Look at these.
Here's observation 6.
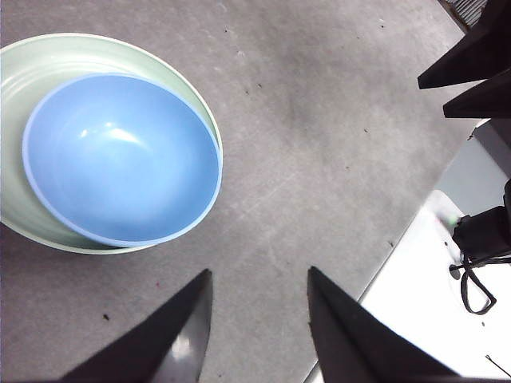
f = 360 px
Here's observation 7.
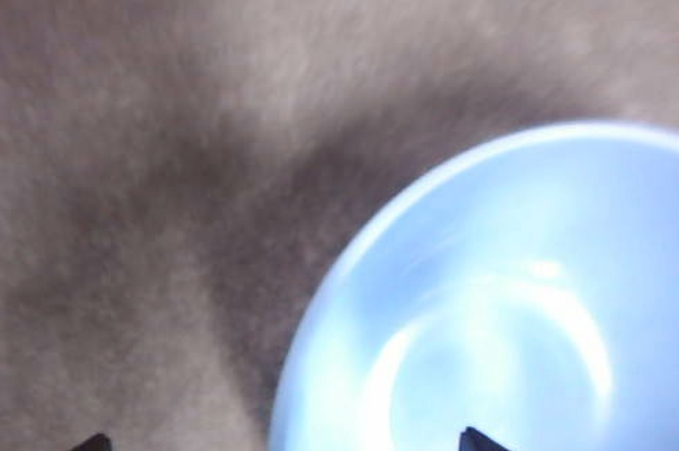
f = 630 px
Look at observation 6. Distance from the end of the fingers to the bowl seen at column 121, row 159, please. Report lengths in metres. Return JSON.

{"estimate_m": 0.226}

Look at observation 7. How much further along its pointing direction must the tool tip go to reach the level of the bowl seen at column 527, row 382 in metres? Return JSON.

{"estimate_m": 0.046}

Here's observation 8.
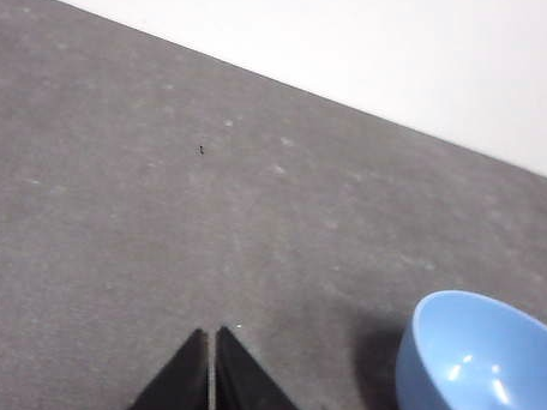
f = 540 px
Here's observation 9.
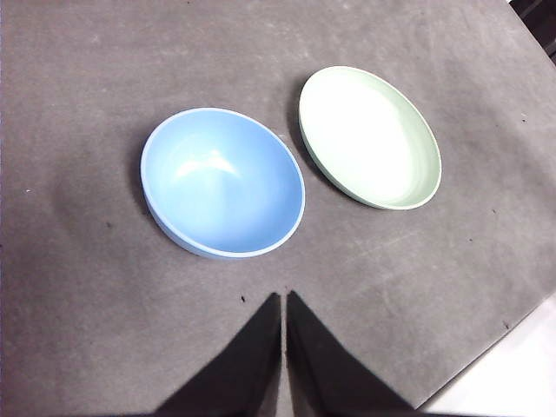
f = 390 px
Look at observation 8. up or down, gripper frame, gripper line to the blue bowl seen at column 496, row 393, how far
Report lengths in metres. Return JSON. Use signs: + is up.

{"up_m": -0.140}

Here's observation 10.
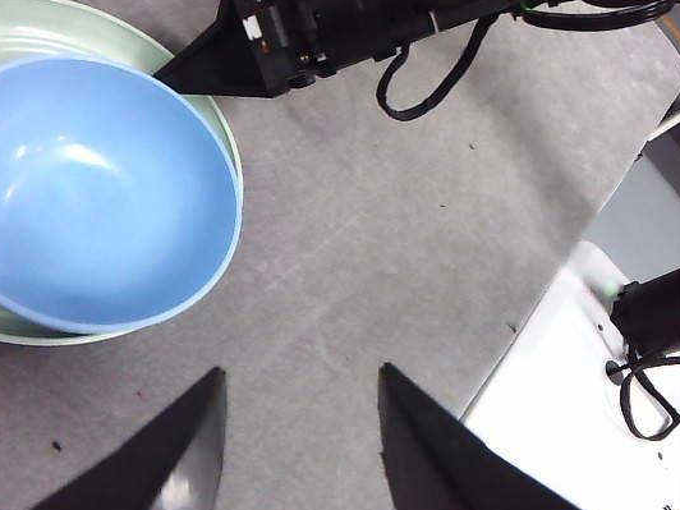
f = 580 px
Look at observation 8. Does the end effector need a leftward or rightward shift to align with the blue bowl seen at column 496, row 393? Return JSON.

{"estimate": "right"}

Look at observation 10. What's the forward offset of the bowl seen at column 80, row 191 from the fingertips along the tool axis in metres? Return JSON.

{"estimate_m": 0.193}

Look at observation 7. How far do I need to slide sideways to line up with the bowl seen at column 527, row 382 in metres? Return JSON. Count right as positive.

{"right_m": 0.063}

